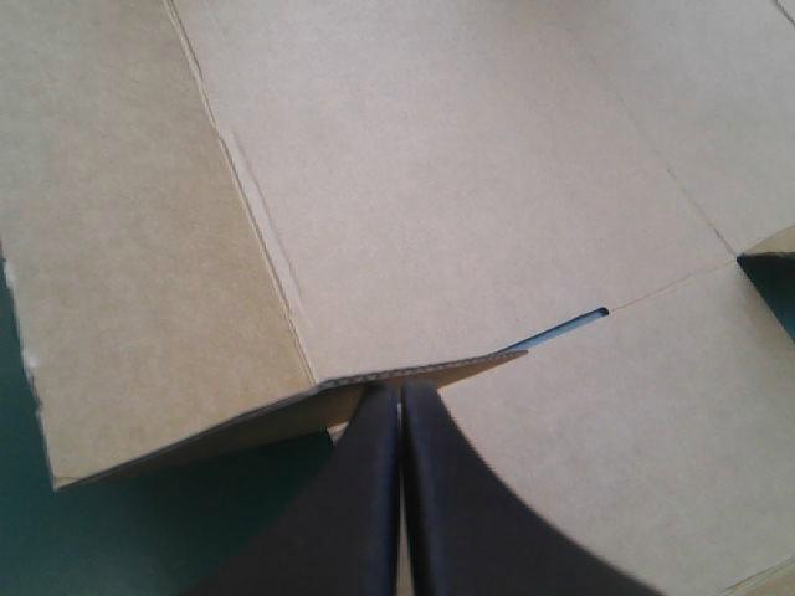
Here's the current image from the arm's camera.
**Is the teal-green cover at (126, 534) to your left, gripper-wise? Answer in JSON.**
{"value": true}

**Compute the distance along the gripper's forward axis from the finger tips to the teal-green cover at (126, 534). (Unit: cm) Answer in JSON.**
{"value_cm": 6.2}

